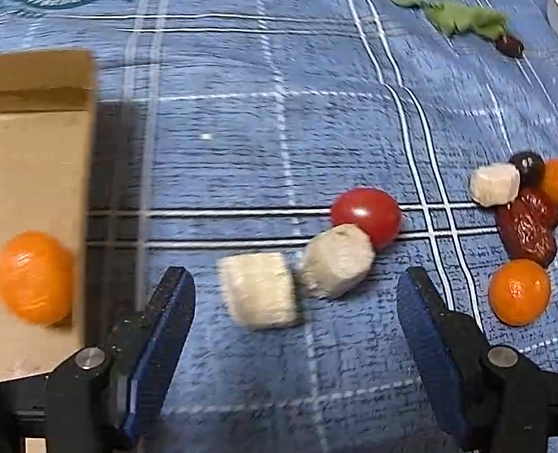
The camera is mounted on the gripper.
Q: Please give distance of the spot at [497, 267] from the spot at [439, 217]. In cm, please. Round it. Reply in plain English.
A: The 3D distance between the spot at [497, 267] and the spot at [439, 217] comes to 4 centimeters.
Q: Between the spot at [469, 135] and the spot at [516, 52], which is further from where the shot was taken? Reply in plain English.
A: Of the spot at [516, 52] and the spot at [469, 135], the one sitting further away is the spot at [516, 52].
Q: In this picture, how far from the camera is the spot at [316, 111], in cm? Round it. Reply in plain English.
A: Judging by eye, the spot at [316, 111] is 23 centimeters from the camera.
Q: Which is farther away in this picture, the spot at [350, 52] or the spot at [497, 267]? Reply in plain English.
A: Checking the spot at [350, 52] against the spot at [497, 267], the farther from the camera turns out to be the spot at [350, 52].
